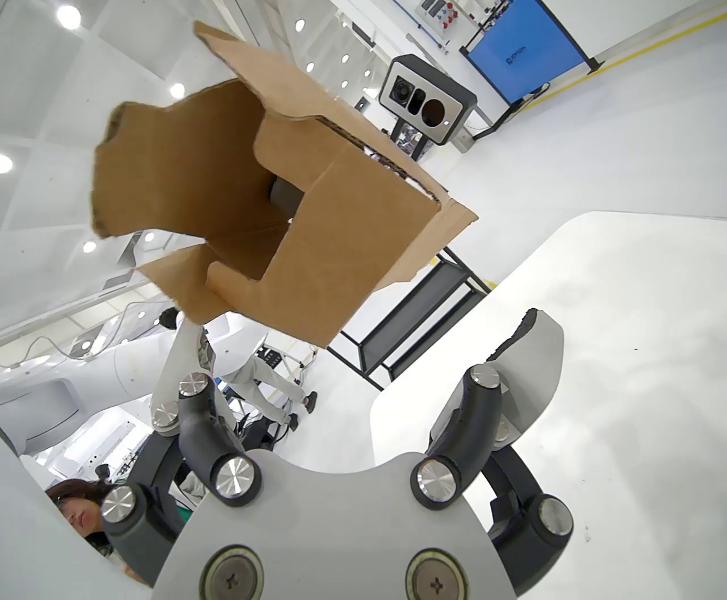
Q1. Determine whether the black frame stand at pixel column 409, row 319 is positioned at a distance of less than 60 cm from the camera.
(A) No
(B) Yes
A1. A

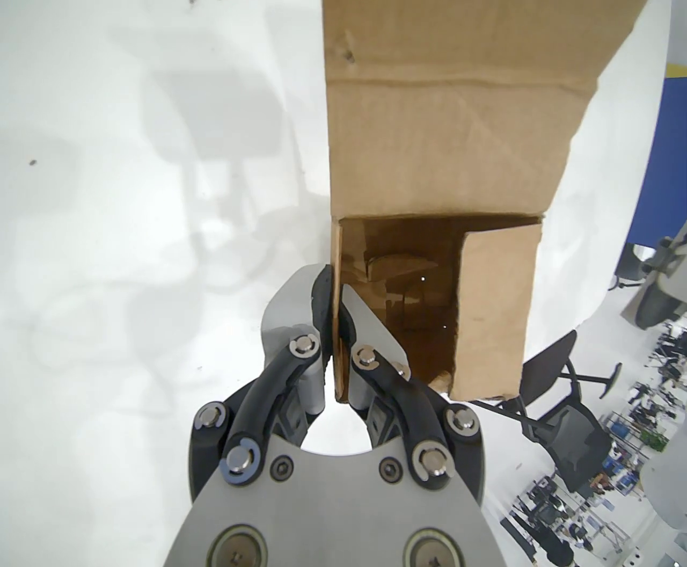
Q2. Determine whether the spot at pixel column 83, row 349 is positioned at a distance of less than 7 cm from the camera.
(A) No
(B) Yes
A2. A

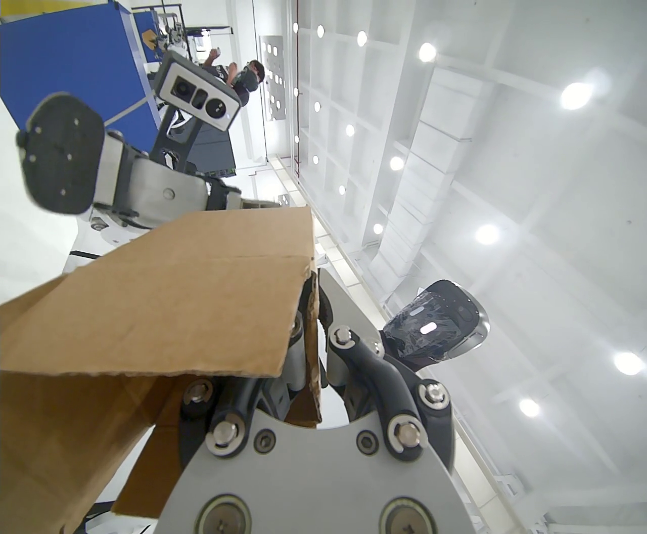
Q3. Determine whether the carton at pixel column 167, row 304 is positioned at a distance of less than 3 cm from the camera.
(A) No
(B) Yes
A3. A

